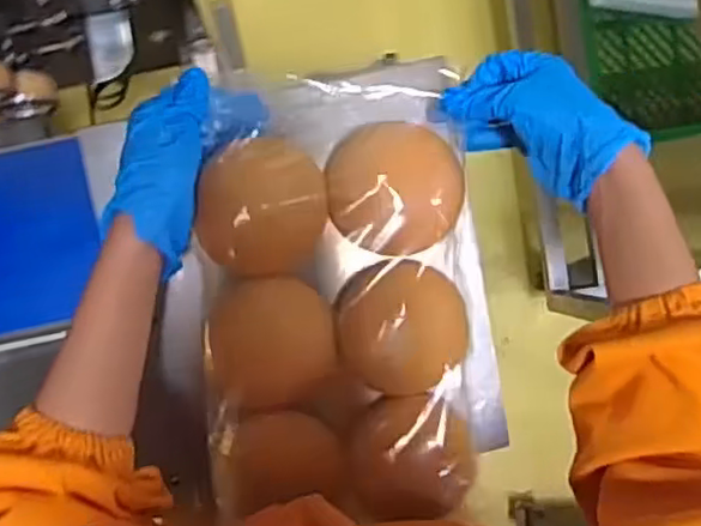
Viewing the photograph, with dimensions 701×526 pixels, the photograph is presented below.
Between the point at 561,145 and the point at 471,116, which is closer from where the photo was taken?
the point at 561,145

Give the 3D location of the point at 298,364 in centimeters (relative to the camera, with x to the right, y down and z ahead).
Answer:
(-3.9, 7.7, 57.9)

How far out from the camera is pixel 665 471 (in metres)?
0.422

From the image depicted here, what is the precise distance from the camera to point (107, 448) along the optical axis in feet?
1.374

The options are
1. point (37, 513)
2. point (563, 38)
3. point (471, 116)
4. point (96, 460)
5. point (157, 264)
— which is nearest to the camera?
point (37, 513)

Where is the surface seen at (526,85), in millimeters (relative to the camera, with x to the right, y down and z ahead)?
(117, -118, 524)

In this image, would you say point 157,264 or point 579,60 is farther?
point 579,60

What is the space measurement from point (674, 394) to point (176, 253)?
0.304 metres

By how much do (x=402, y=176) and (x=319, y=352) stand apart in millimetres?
144

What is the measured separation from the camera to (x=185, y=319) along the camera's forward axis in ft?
1.880

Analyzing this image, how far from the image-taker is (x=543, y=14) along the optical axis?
4.101 feet

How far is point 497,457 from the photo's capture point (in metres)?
1.387

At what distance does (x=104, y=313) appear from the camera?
442mm

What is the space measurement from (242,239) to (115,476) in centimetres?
19.8

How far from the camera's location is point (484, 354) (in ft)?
2.000

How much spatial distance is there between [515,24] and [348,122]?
2.504 ft

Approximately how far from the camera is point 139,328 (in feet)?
1.518

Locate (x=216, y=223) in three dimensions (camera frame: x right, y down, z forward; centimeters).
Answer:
(-9.6, -2.8, 55.1)

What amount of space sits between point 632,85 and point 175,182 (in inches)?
42.62

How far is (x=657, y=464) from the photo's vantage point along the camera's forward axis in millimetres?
430

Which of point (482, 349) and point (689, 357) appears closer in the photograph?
point (689, 357)

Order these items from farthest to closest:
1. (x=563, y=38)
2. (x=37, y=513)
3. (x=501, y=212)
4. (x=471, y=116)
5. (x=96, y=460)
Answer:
(x=501, y=212) → (x=563, y=38) → (x=471, y=116) → (x=96, y=460) → (x=37, y=513)

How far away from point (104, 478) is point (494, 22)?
113.1 centimetres
